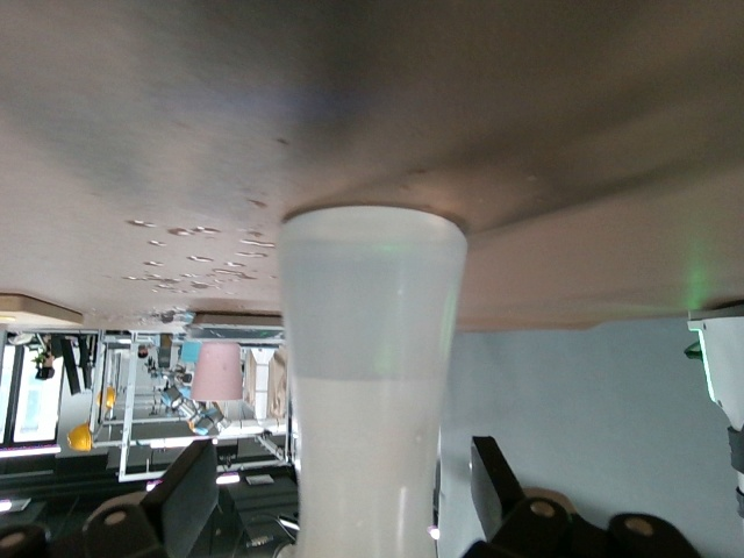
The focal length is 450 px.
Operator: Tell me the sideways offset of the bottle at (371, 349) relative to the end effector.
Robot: I'd say 1.0 cm right.
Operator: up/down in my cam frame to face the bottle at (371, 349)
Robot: Up, in the camera frame.
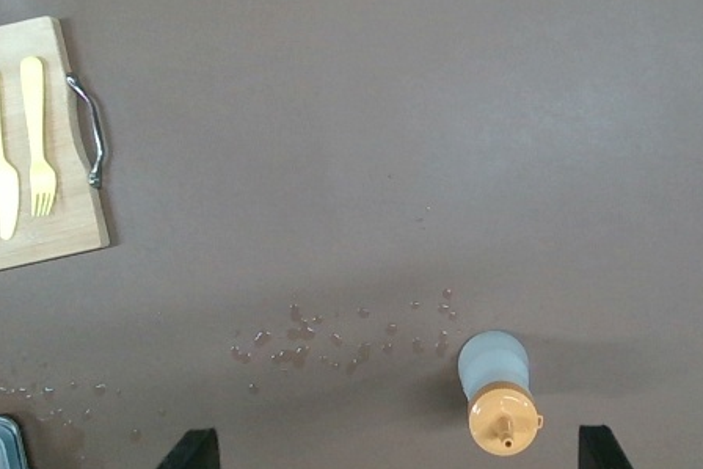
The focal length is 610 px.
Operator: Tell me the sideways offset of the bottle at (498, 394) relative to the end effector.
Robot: I'd say 5.7 cm right.
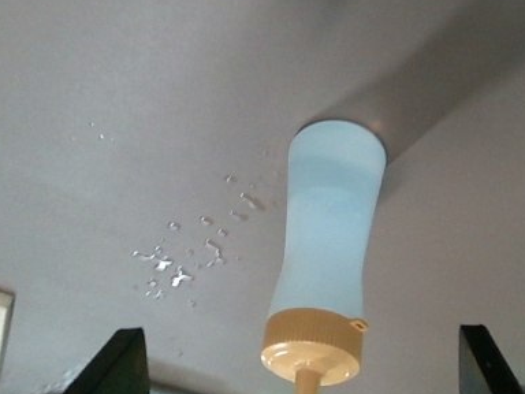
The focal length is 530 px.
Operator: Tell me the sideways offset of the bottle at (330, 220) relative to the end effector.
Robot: I'd say 0.7 cm right.
